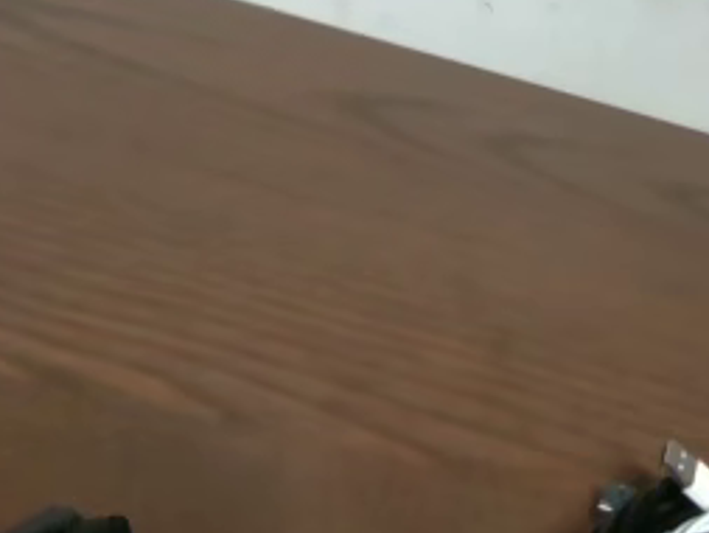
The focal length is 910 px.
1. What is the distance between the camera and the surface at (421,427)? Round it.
approx. 33 centimetres
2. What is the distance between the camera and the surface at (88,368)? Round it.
approx. 33 centimetres
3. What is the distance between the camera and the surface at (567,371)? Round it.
approx. 37 centimetres
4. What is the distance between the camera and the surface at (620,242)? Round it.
approx. 46 centimetres
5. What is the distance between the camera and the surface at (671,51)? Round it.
approx. 56 centimetres
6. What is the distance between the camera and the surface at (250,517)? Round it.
approx. 29 centimetres
